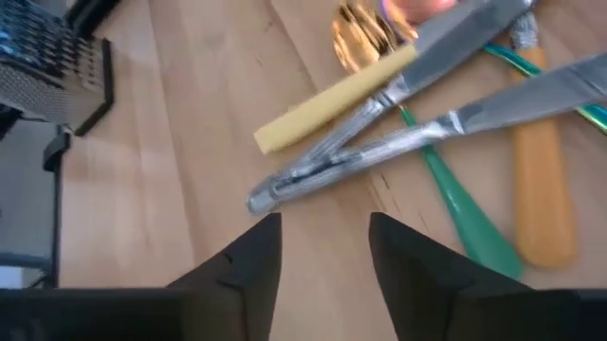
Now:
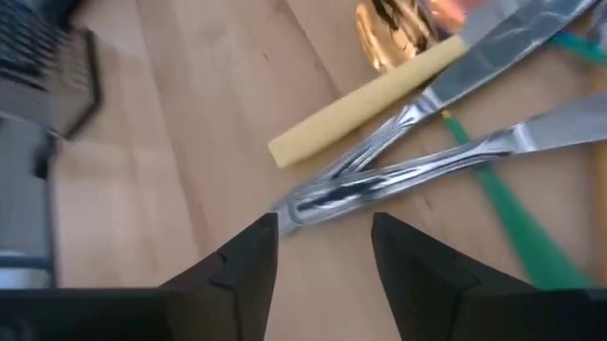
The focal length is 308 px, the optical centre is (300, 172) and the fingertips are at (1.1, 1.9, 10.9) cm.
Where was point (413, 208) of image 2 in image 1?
[371, 187]
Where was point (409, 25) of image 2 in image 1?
[372, 33]
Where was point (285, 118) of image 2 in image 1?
[270, 114]
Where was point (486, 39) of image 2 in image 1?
[433, 46]
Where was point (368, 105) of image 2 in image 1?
[340, 100]
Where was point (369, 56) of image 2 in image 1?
[341, 60]
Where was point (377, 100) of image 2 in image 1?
[348, 96]
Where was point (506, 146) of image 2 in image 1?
[449, 130]
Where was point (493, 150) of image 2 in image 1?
[438, 133]
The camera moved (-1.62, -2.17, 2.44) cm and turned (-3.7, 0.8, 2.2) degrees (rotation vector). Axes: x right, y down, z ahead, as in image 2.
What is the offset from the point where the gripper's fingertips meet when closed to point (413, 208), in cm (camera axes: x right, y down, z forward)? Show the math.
Match in image 1: (371, 187)
Lens distortion: small
With the camera's turn undone = (371, 187) rotated by (3.7, -0.8, -2.2) degrees = (367, 164)
Shift in x = 367 − 413 = -46 px
Pixels from centre = 367 − 300 = 67 px
Depth = (focal length × move right − pixels from centre × move ahead) / shift = (308 × (-1.62) − 67 × 2.44) / (-46) = (-498.96 − 163.48) / (-46) = -662.44 / (-46) = 14.4 cm
Right of the camera = (x − centre x) × depth / focal length = (413 − 300) × 14.4 / 308 = 5.3 cm
Down from the camera = (y − centre y) × depth / focal length = (208 − 172) × 14.4 / 308 = 1.7 cm
From the fingertips = (right, down, depth) − fingertips = (5.3, 1.7, 14.4) − (1.1, 1.9, 10.9) = (4.2, -0.2, 3.5) cm
Between the fingers? no
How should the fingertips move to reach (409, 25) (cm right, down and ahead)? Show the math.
Match in image 1: (372, 33)
Lens distortion: small
With the camera's turn undone = (372, 33) rotated by (3.7, -0.8, -2.2) degrees = (364, 6)
Shift in x = 364 − 409 = -45 px
Pixels from centre = 364 − 300 = 64 px
Depth = (focal length × move right − pixels from centre × move ahead) / shift = (308 × (-1.62) − 64 × 2.44) / (-45) = (-498.96 − 156.16) / (-45) = -655.12 / (-45) = 14.6 cm
Right of the camera = (x − centre x) × depth / focal length = (409 − 300) × 14.6 / 308 = 5.2 cm
Down from the camera = (y − centre y) × depth / focal length = (25 − 172) × 14.6 / 308 = -7.0 cm
From the fingertips = (right, down, depth) − fingertips = (5.2, -7.0, 14.6) − (1.1, 1.9, 10.9) = (4.1, -8.9, 3.7) cm
Between the fingers? no
